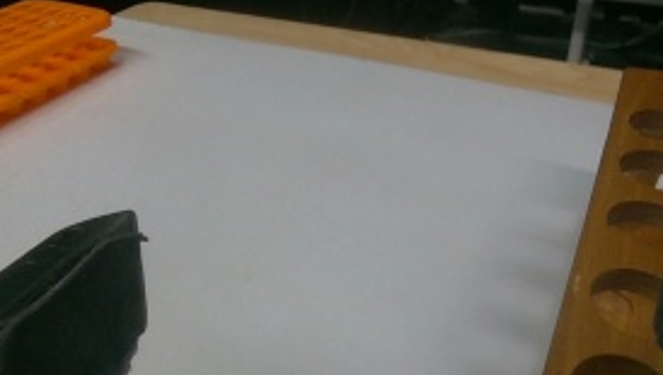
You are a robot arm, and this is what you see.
Out of point 279,52 and point 64,168, closest to the camera is point 64,168.
The camera depth at point 613,373 is 5 inches.
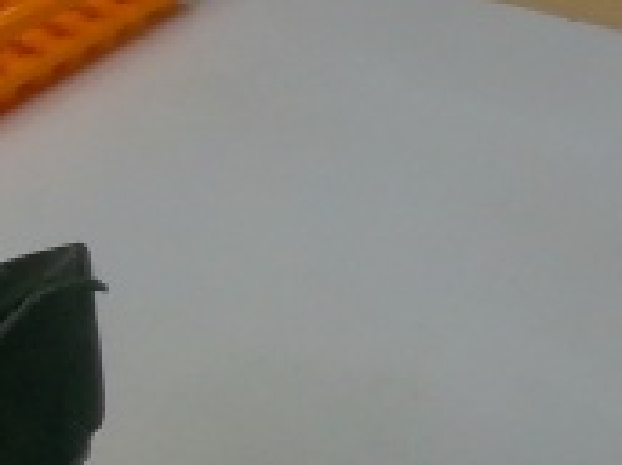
Out of point 336,227 and point 321,350, closest to the camera is point 321,350.
The camera depth at point 140,241 is 13 inches.
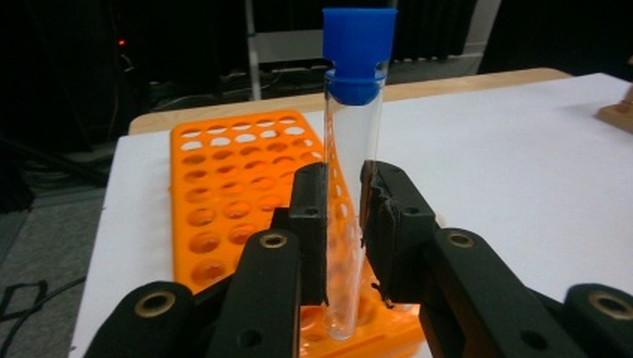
Out of point 257,117 and point 94,151, closest to the camera is point 257,117.
The camera depth at point 33,331 is 32 inches.
